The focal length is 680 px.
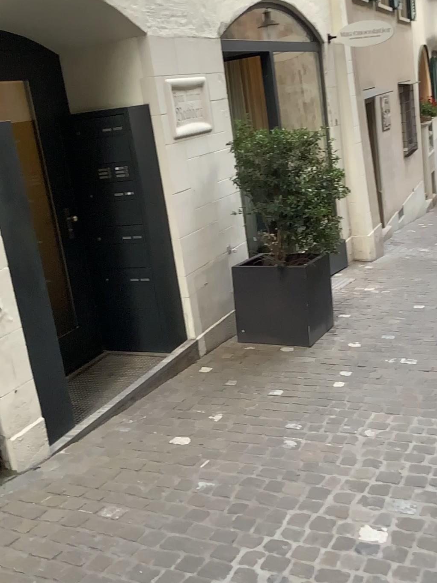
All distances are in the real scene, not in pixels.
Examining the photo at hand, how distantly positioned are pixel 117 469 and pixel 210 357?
67.0 inches

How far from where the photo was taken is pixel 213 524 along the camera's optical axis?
279 centimetres

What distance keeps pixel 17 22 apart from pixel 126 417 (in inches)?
93.8

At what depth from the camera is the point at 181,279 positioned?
482 centimetres

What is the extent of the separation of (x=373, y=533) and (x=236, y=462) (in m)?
0.86

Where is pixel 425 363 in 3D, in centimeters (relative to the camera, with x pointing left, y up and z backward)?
(-134, -46, -442)

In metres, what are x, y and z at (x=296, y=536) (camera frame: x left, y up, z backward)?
(-0.30, -0.94, -2.66)

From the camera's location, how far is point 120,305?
16.0 feet

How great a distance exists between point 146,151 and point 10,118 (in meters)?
1.11

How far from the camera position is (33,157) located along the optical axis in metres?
4.52

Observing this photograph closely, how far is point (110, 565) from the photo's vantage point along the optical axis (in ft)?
8.39

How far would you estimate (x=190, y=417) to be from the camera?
392 centimetres

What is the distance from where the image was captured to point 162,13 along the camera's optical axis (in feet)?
15.0

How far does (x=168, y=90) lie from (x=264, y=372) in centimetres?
204

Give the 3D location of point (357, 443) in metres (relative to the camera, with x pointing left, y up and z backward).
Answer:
(-0.69, -0.75, -3.40)

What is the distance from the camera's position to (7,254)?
3339 mm

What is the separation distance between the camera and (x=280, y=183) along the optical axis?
484cm
